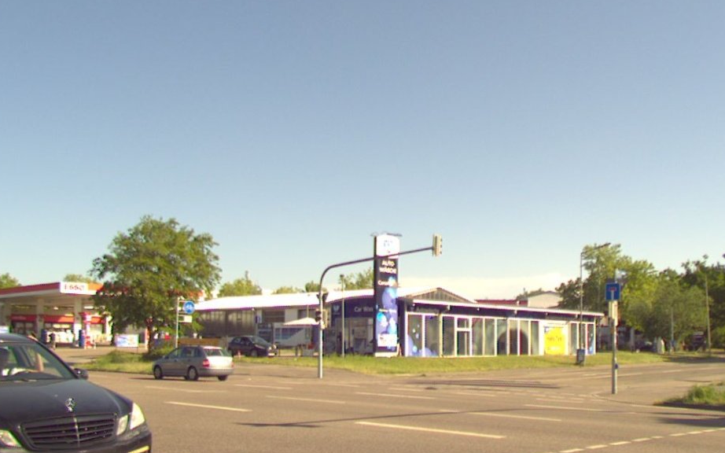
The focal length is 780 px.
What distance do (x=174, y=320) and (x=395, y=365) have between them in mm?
13455

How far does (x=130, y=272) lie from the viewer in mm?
48979

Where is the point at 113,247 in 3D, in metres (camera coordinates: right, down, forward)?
(-14.86, 1.28, 47.36)

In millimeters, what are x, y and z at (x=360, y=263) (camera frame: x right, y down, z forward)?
(-88, 1689, 36278)

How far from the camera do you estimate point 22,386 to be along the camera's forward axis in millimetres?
8223

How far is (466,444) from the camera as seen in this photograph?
10.9 metres

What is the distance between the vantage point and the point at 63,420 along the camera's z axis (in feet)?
25.5

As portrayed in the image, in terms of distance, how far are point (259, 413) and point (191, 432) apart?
13.4 ft

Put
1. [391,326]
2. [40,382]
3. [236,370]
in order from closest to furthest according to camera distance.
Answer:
1. [40,382]
2. [236,370]
3. [391,326]

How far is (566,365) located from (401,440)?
163 feet

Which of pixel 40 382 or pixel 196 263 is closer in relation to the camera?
pixel 40 382

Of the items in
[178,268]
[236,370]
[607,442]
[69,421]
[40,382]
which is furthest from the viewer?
[178,268]

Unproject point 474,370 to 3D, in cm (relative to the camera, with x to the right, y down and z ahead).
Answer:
(708, 890, 4890)

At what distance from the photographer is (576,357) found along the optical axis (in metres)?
57.1

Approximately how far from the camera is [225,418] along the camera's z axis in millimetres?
14421

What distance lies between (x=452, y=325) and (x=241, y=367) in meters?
30.6

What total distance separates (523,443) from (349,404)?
877 cm

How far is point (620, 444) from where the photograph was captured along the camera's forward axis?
1097 centimetres

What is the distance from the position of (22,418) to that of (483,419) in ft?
32.6

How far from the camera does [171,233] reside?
48.8 metres

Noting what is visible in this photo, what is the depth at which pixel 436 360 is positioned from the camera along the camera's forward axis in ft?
166

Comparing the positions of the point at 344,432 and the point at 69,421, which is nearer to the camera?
the point at 69,421

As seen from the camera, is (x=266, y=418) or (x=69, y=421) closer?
(x=69, y=421)
